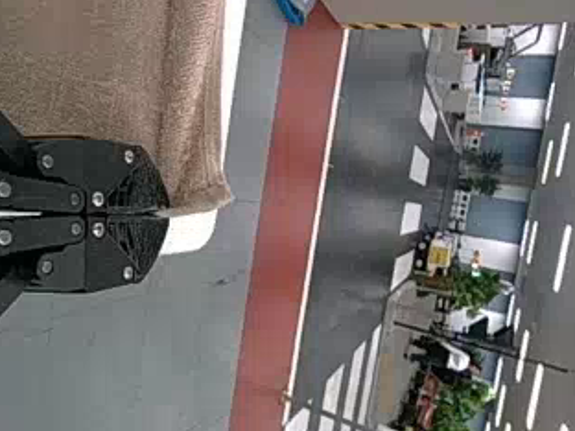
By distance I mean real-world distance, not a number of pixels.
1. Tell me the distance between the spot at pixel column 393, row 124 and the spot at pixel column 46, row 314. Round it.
4.4 m
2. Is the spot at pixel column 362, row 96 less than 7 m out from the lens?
Yep
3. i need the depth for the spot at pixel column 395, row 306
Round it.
6.4 m
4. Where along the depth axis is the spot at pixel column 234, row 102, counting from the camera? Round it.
1.9 m
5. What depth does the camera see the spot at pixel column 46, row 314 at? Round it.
1.2 m
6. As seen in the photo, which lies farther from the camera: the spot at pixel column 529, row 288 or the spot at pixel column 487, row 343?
The spot at pixel column 529, row 288
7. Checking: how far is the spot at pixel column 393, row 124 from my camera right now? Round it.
4.8 m
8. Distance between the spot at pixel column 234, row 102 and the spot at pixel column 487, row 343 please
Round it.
5.4 m
